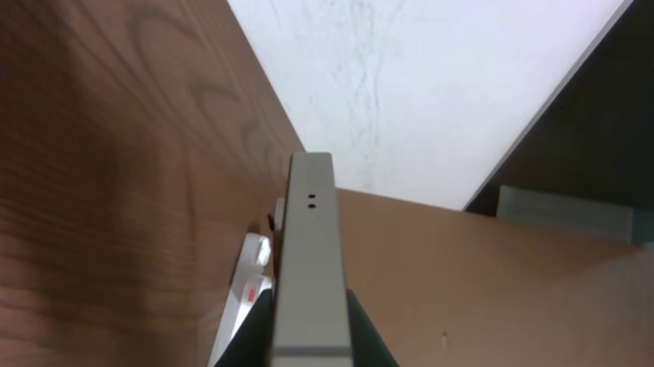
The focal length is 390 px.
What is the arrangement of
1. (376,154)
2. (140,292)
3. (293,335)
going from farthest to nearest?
1. (376,154)
2. (140,292)
3. (293,335)

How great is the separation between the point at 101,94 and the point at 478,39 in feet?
1.114

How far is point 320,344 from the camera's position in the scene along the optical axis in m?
0.069

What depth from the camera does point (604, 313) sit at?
85.3 cm

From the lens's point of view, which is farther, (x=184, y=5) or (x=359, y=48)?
(x=359, y=48)

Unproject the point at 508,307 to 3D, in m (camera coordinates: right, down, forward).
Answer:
(0.401, 0.274, 0.887)

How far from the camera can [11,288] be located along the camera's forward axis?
23.3 centimetres

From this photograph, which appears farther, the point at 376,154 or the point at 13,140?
the point at 376,154

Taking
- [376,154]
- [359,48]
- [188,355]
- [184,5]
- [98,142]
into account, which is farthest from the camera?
[376,154]

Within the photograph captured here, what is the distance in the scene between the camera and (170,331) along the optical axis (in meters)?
0.432

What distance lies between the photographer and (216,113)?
43.4 cm

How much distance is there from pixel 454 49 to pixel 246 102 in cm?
26.0

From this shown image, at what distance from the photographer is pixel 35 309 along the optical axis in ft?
0.829

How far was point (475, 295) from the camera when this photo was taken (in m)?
0.906

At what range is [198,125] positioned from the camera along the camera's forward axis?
40.3 centimetres

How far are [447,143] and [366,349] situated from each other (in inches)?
23.79

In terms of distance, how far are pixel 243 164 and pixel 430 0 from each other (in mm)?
311

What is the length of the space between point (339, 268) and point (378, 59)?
40.8 centimetres

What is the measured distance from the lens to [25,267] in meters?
0.239

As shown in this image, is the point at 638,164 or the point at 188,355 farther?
the point at 638,164

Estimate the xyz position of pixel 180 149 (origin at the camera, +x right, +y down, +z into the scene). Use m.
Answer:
(-0.146, -0.033, 0.379)

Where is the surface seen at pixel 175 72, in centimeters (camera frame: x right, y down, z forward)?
(-13.8, -10.1, 34.6)
